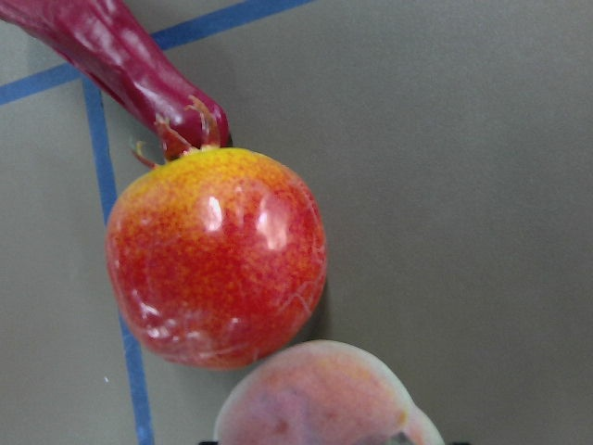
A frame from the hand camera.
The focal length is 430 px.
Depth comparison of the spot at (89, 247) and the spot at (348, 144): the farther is the spot at (89, 247).
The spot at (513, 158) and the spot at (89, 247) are 204 mm apart.
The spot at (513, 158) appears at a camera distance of 167 mm.
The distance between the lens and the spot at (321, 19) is 185 mm.
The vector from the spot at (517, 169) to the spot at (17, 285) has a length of 256 mm.
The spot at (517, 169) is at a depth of 167 mm.
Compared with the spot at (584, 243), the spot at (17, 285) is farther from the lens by 74 mm.
